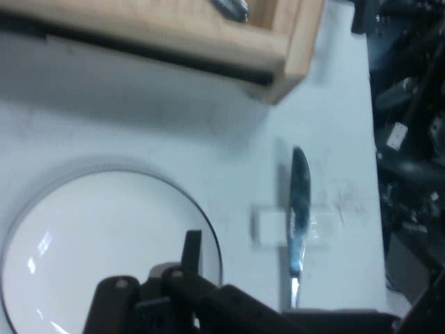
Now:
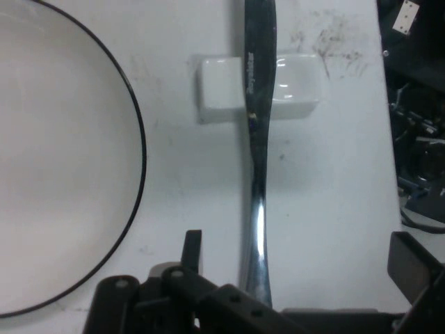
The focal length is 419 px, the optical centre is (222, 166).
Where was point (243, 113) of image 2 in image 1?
[285, 245]
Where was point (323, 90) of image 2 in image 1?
[339, 232]
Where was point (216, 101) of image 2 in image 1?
[267, 240]
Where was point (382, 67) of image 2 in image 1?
[379, 219]
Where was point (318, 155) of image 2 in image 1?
[333, 277]
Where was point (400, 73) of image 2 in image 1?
[391, 173]
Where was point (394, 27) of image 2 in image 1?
[387, 144]
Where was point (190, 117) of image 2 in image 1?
[246, 245]
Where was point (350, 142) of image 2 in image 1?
[356, 270]
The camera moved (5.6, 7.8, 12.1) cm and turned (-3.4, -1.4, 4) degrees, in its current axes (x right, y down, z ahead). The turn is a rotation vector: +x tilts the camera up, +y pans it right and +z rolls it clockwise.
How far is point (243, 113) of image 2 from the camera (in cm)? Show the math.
Match in image 1: (285, 245)
Lens distortion: small
Corrected for the turn = (285, 245) rotated by (3.4, 1.4, -4) degrees = (299, 215)
Disparity in y = 215 - 113 = 102 px
Pixels from centre = 215 - 166 = 49 px
Depth = (focal length · move down - pixels from centre · move ahead) / disparity = (419 · 7.8 - 49 · 12.1) / 102 = (3268.2 - 592.9) / 102 = 2675.3 / 102 = 26.2 cm
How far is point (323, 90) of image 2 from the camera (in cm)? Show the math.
Match in image 1: (339, 232)
Lens distortion: small
Corrected for the turn = (339, 232) rotated by (3.4, 1.4, -4) degrees = (353, 198)
Disparity in y = 198 - 90 = 108 px
Pixels from centre = 198 - 166 = 32 px
Depth = (focal length · move down - pixels from centre · move ahead) / disparity = (419 · 7.8 - 32 · 12.1) / 108 = (3268.2 - 387.2) / 108 = 2881 / 108 = 26.7 cm
